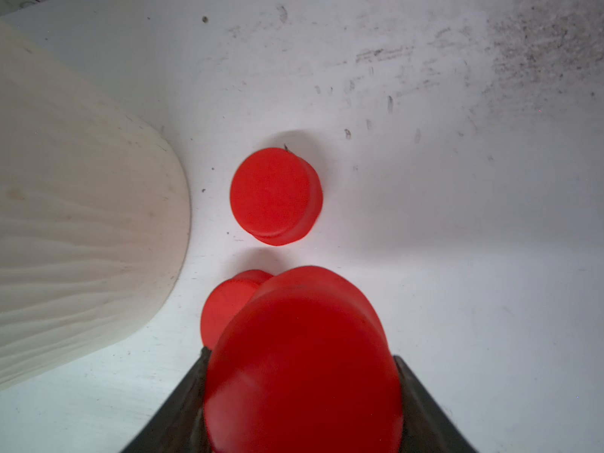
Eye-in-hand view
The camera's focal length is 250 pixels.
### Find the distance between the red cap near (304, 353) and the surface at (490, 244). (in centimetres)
16.4 cm.

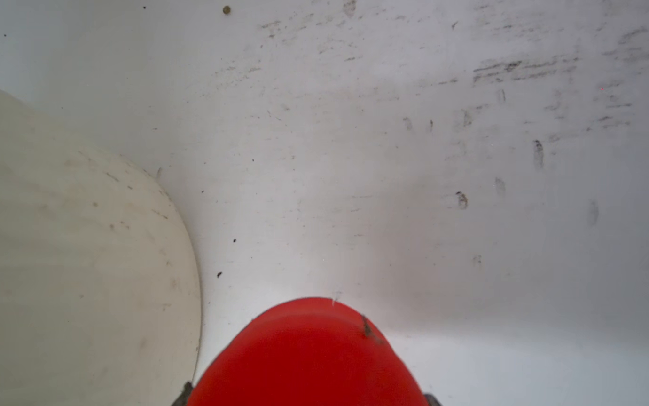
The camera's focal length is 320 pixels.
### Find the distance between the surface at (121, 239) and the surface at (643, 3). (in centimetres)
25.8 cm.

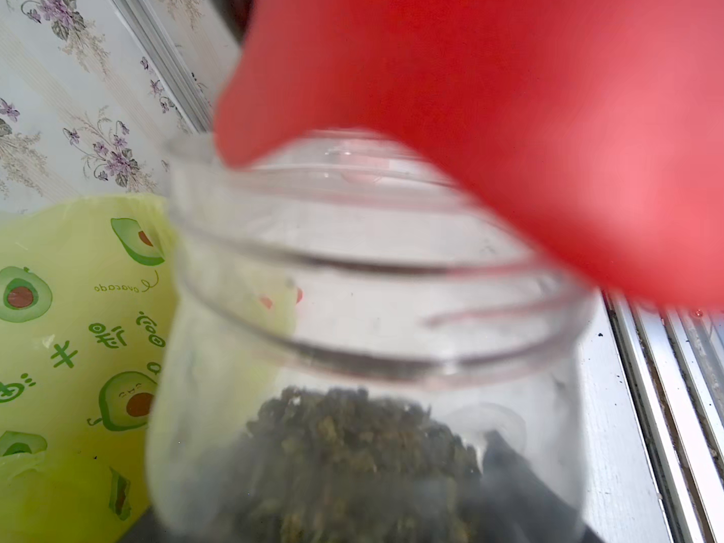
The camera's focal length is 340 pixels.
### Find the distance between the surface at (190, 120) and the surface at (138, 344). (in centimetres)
61.7 cm.

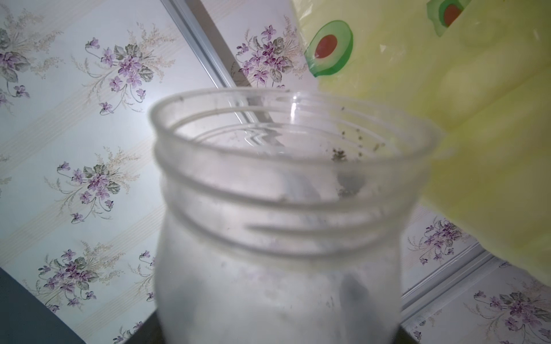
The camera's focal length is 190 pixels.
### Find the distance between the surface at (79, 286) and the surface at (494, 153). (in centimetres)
66.8 cm.

